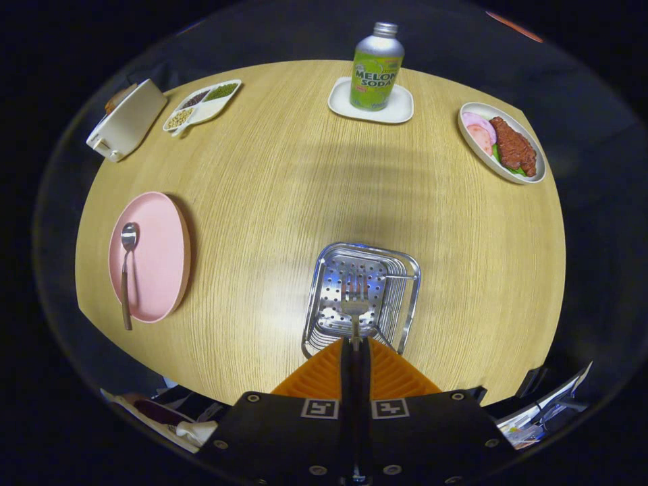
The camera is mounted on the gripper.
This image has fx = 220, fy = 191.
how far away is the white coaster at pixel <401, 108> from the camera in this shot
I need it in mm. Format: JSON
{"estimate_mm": 277}
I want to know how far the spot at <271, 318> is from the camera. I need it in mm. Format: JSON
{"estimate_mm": 237}
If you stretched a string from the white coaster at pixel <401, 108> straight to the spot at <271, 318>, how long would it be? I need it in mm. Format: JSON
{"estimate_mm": 394}
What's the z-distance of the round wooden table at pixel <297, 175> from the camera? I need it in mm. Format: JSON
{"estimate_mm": 268}
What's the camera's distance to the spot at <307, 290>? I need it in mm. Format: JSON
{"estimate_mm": 240}
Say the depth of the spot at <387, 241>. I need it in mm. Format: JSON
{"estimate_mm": 244}
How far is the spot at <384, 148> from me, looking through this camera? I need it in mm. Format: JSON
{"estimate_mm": 269}
